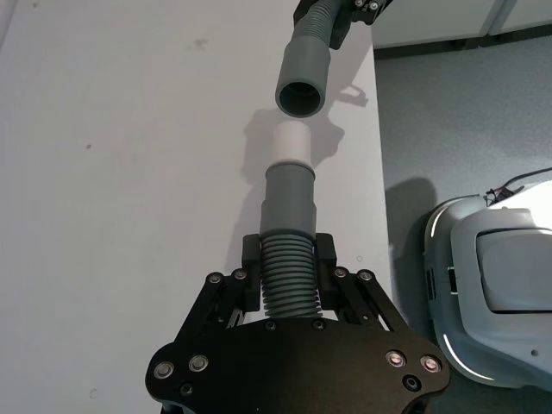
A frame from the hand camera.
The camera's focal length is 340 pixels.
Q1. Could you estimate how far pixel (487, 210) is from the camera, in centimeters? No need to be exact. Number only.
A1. 69

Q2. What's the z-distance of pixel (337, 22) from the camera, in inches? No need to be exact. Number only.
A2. 10

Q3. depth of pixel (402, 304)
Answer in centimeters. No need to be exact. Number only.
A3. 91

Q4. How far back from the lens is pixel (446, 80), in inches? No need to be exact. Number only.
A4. 43

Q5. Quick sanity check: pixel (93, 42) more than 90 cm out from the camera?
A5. No.

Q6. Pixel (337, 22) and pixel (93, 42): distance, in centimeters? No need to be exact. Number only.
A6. 30

